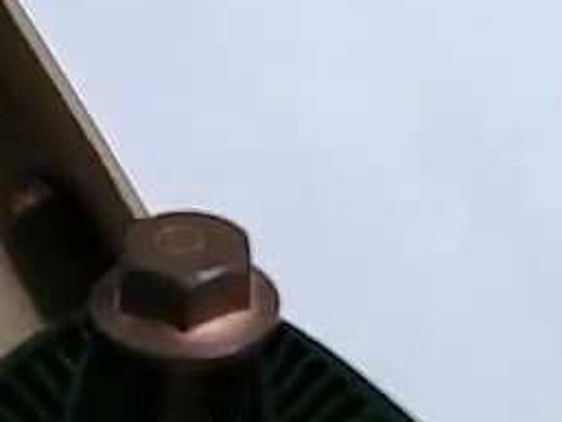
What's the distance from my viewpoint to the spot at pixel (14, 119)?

Close to 30.5 centimetres.

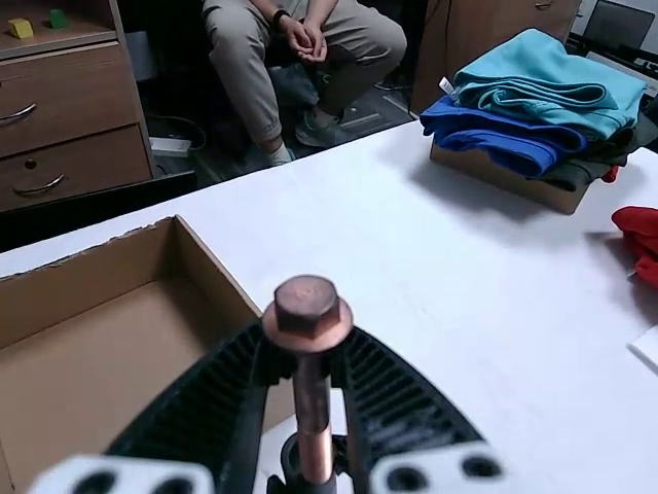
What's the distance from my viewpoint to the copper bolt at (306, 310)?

Close to 9.9 centimetres.

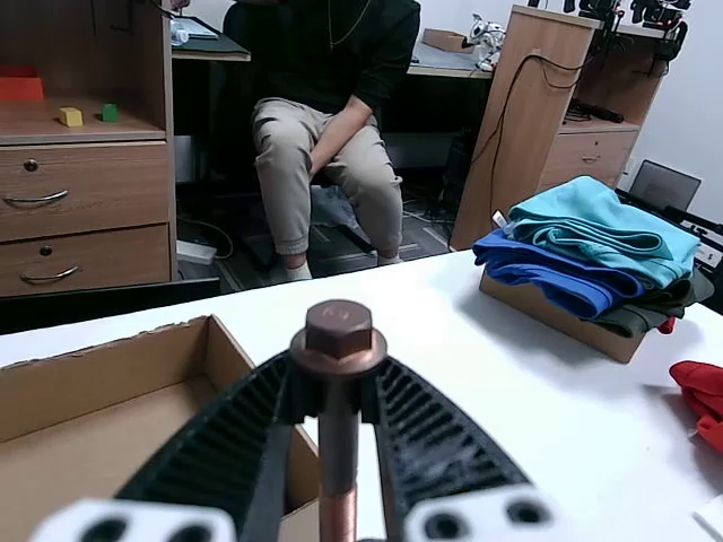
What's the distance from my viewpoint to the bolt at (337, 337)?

Close to 10.2 centimetres.

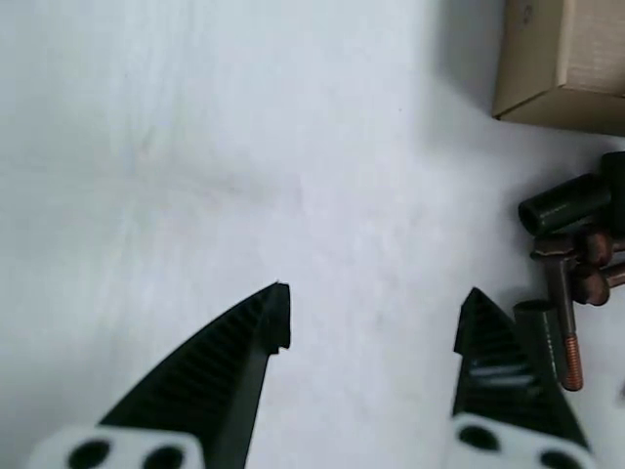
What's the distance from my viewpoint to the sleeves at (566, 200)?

Close to 19.5 centimetres.

